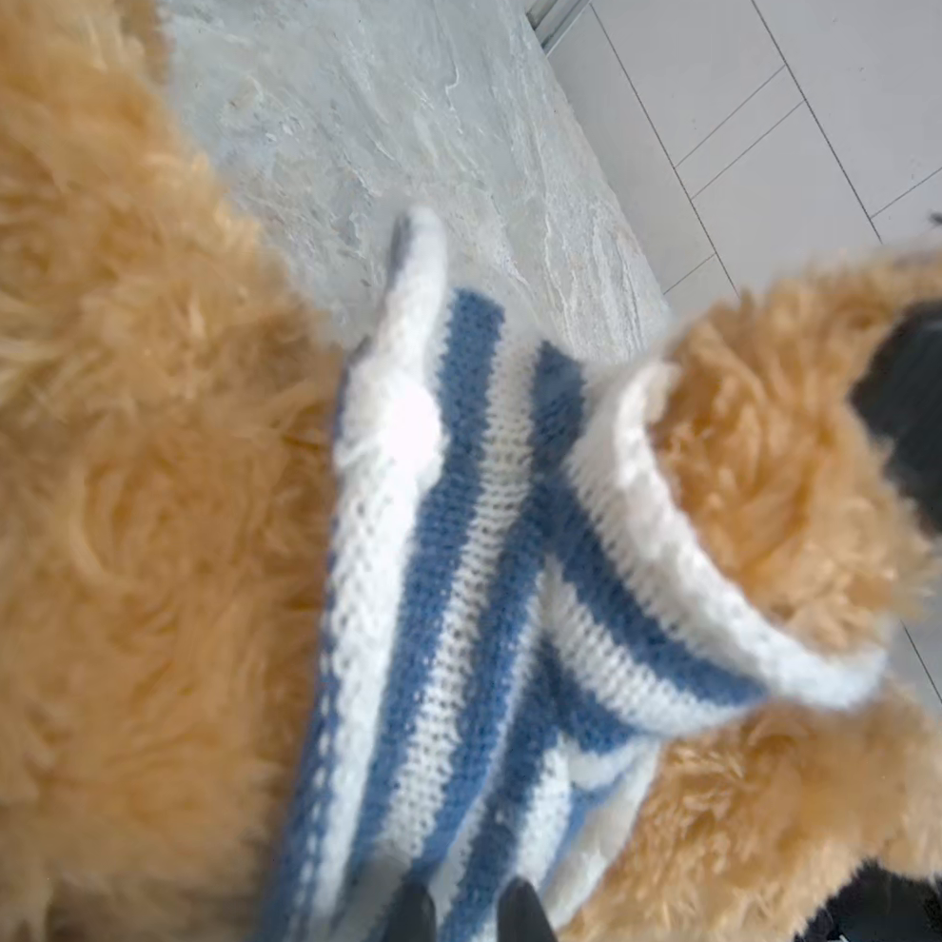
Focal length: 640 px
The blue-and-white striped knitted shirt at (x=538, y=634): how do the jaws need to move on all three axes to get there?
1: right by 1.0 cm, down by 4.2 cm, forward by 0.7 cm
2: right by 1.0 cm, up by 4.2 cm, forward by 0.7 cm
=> 2
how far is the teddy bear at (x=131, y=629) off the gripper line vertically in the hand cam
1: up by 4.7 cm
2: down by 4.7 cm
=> 1
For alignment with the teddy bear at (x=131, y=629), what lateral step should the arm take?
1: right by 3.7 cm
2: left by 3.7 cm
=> 2
